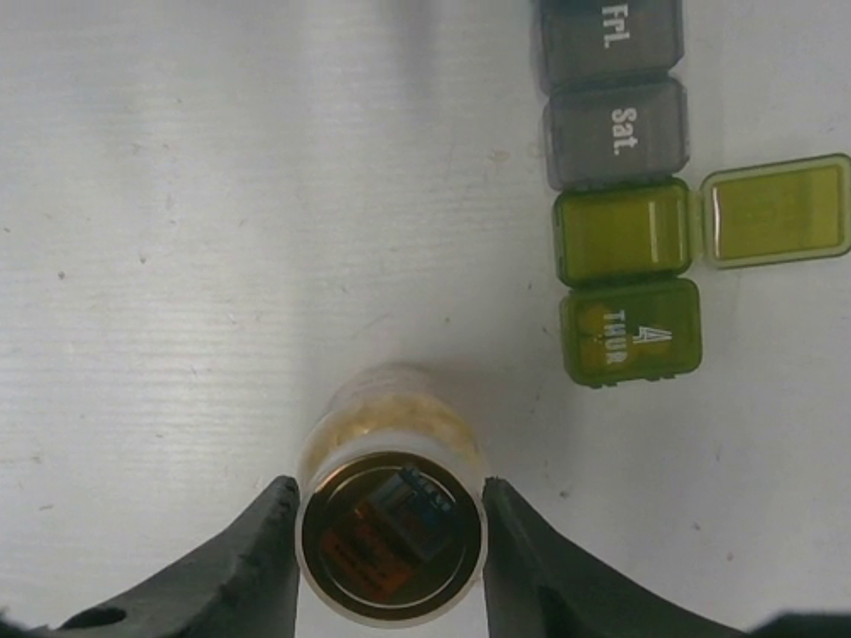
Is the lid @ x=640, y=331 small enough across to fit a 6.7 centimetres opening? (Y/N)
Y
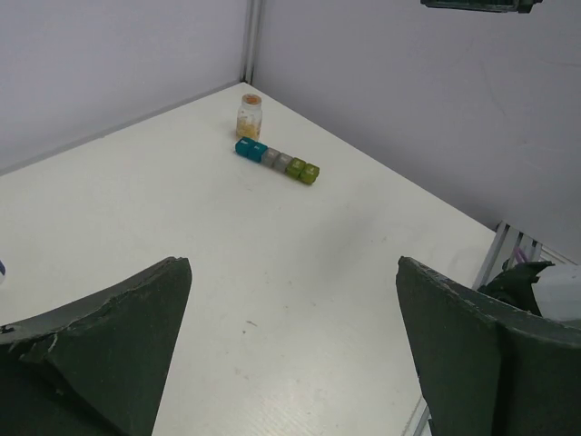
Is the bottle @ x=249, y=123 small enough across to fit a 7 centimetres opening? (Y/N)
Y
